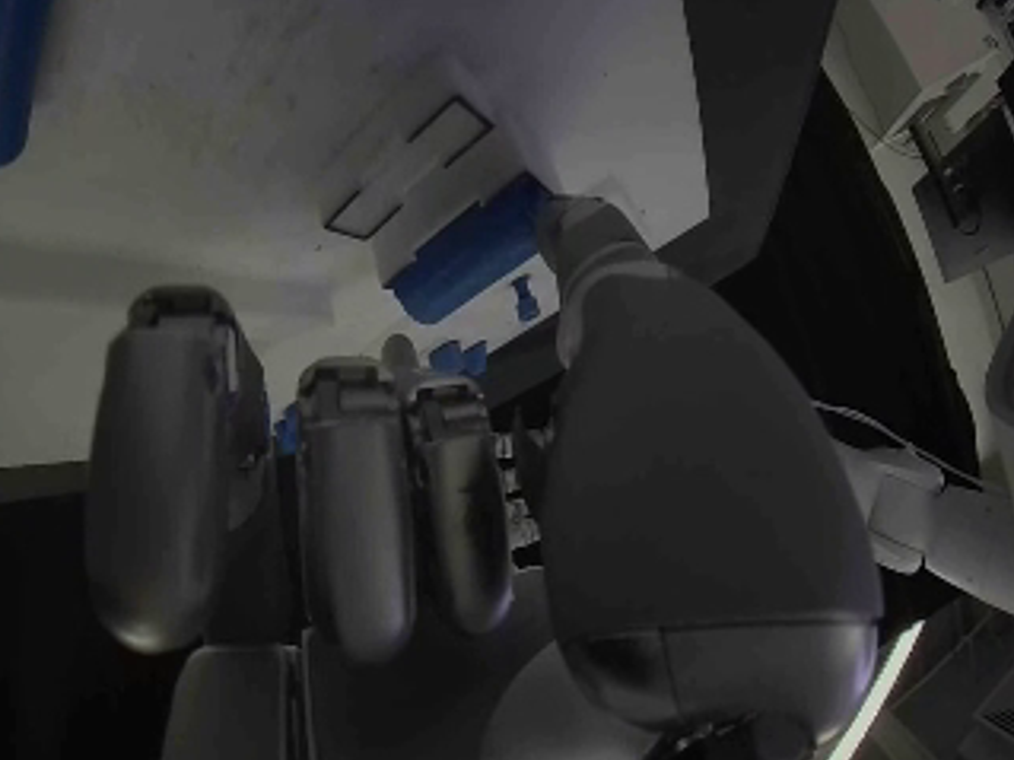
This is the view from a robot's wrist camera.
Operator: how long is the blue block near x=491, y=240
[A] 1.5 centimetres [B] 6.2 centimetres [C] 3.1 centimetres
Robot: B
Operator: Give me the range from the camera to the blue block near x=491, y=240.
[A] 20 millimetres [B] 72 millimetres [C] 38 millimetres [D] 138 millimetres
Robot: D
